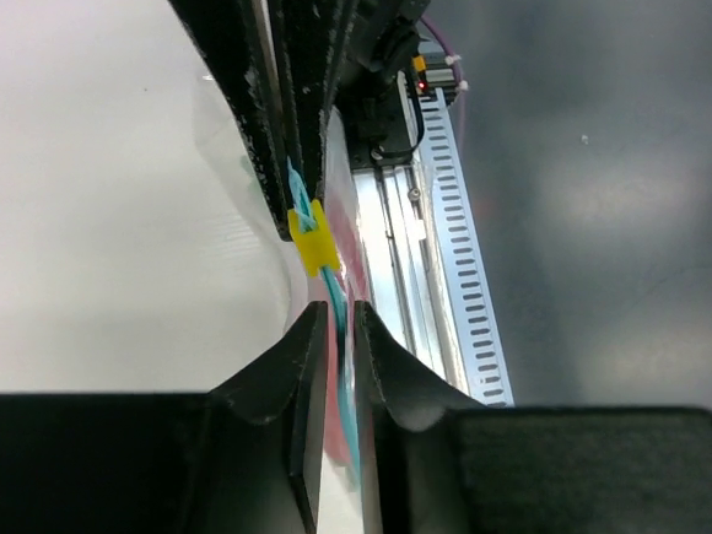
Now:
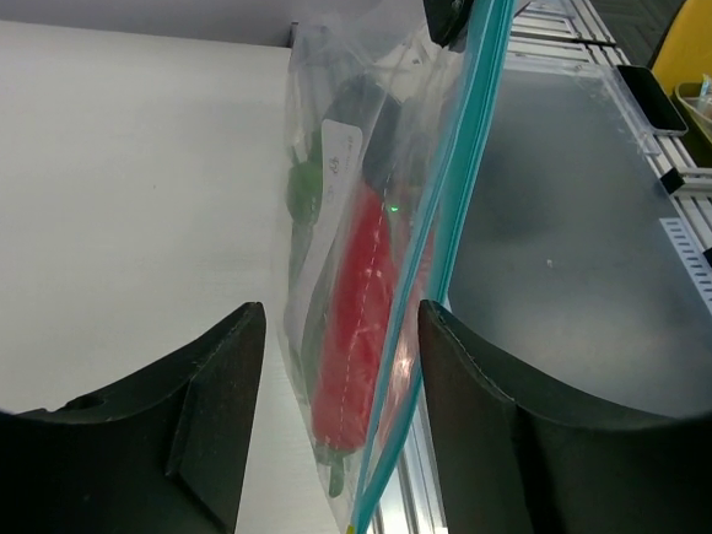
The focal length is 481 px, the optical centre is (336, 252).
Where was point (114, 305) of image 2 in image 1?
[122, 222]
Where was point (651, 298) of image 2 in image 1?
[703, 172]
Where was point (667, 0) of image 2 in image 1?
out of view
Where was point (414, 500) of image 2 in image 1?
hidden
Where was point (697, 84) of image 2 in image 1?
out of view
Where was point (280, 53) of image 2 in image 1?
out of view
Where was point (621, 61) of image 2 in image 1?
out of view
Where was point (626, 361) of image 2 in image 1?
[662, 245]
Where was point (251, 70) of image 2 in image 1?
out of view
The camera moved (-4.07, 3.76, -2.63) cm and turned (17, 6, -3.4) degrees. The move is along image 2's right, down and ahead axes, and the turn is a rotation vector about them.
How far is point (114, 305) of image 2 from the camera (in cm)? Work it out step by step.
In image 1: (122, 222)
Lens distortion: small
Corrected for the turn = (122, 222) rotated by (-17, -6, 3.4) degrees = (50, 354)
Disparity in x = 50 − 114 = -64 px
Pixels from centre = 50 − 336 = -286 px
Depth = (focal length × move right − pixels from centre × move ahead) / disparity = (481 × (-4.07) − (-286) × (-2.63)) / (-64) = (-1957.67 − 752.18) / (-64) = -2709.85 / (-64) = 42.3 cm
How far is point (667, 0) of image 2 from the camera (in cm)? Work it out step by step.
In image 1: out of view, so can't triangulate
Estimated depth ≈ 281.4 cm
